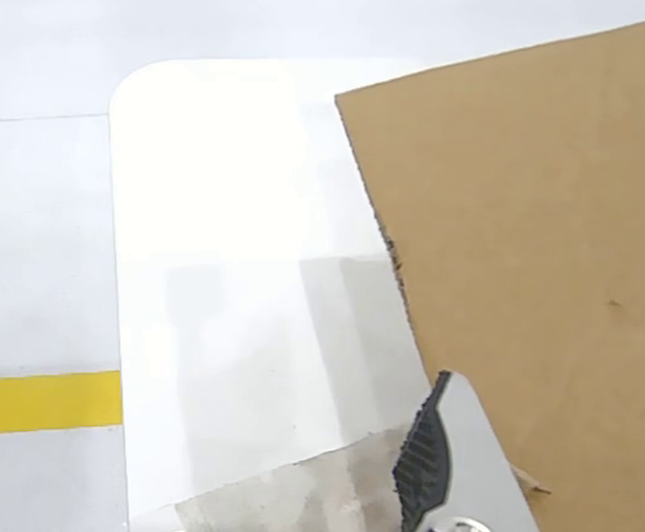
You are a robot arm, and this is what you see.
Q: Which sits in front relative to the camera, point (152,205) or point (106,238)?
A: point (152,205)
Q: What's the depth to point (283,483)?
A: approx. 10.9 inches
Q: Compared with point (547,10), is point (205,338) farther from the camera?
A: no
Q: How far is point (637,11) from me, looking through this camera?
A: approx. 71.9 inches
Q: Along the viewing direction, how far away is point (321,531)?
A: approx. 10.7 inches
Q: Straight-line distance, point (321,531) to point (205,338)?
A: approx. 4.3 inches
